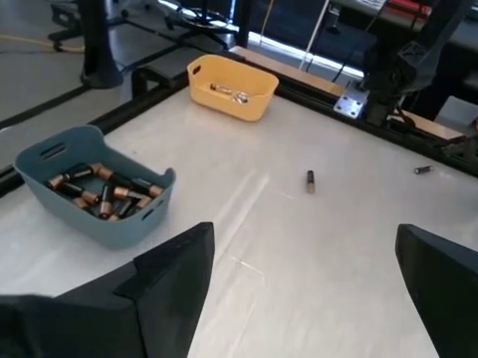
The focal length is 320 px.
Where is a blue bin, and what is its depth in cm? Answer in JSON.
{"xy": [95, 189], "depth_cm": 39.9}
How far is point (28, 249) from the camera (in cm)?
33.2
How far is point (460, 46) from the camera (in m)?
0.847
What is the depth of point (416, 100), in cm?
97.1
